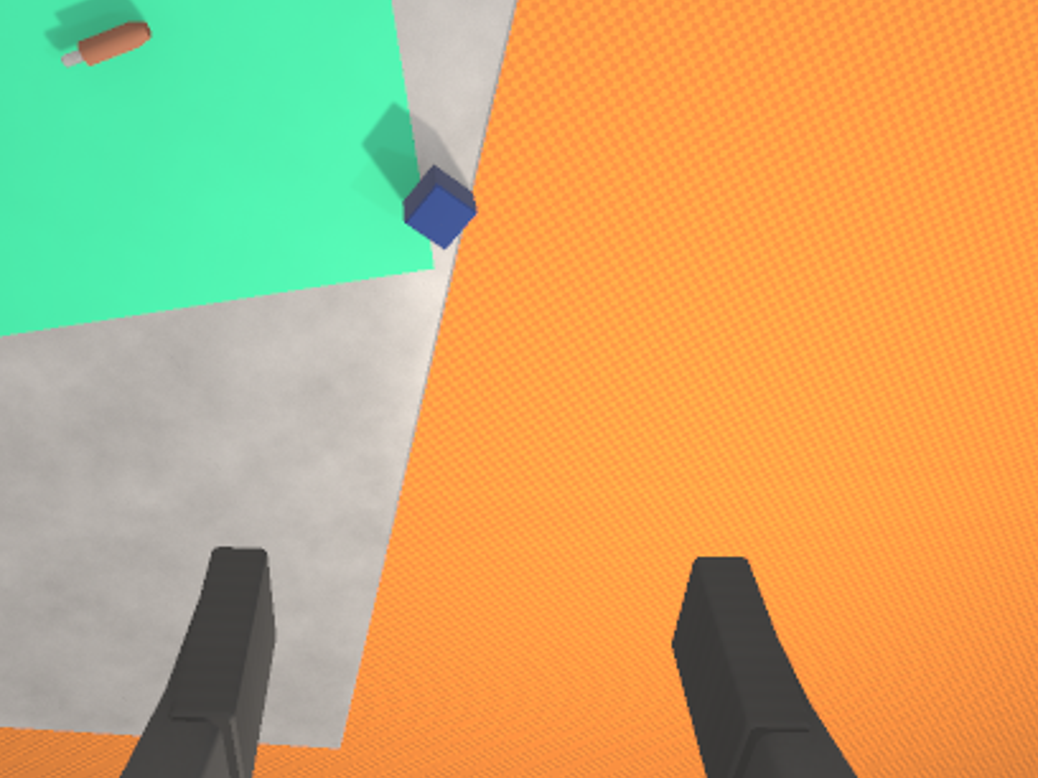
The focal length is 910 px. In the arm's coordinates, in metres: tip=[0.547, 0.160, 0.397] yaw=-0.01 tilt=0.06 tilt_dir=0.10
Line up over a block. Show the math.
Block: pixel (438, 207)
Going straight down, the gripper lands at: (402, 23)
Error right in the picture ≈ 0.018 m
Error up in the picture ≈ -0.081 m
Picture right, in the arm's axes = (cos(yaw), sin(yaw)) = (cos(-0.01), sin(-0.01)) = (1.000, -0.010)
Picture up, in the arm's axes = (-sin(yaw), cos(yaw)) = (0.010, 1.000)
Move = error right × picture right + error up × picture up = 0.018 × (1.000, -0.010) + (-0.081) × (0.010, 1.000) = (0.017, -0.081) m
New position = tip + move = (0.547, 0.160) + (0.017, -0.081) = (0.564, 0.079) m
Length of the move = √(0.017² + (-0.081)²) = 0.083 m
Lined up before the move (within 0.02 m)? 0.083 ≥ 0.02, so no
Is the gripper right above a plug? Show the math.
Plug: pixel (110, 44)
Going straight down, the gripper lands at: (402, 23)
Error right in the picture ≈ -0.132 m
Error up in the picture ≈ -0.007 m
Picture right, in the arm's axes = (cos(yaw), sin(yaw)) = (cos(-0.01), sin(-0.01)) = (1.000, -0.010)
Picture up, in the arm's axes = (-sin(yaw), cos(yaw)) = (0.010, 1.000)
Move = error right × picture right + error up × picture up = -0.132 × (1.000, -0.010) + (-0.007) × (0.010, 1.000) = (-0.132, -0.006) m
New position = tip + move = (0.547, 0.160) + (-0.132, -0.006) = (0.415, 0.154) m
Length of the move = √((-0.132)² + (-0.006)²) = 0.132 m
Lined up (within 0.02 m)? 0.132 ≥ 0.02, so no
